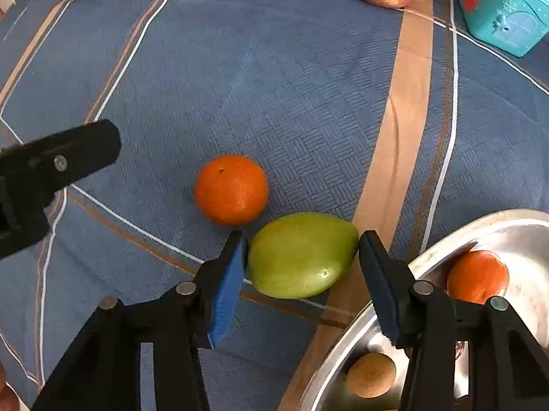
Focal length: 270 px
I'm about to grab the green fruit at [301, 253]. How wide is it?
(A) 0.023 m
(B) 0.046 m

(B) 0.046 m

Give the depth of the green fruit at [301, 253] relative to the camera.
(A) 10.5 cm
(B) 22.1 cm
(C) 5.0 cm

(A) 10.5 cm

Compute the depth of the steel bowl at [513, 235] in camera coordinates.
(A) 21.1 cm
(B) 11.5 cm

(B) 11.5 cm

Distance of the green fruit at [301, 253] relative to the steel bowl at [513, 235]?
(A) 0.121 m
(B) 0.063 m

(A) 0.121 m

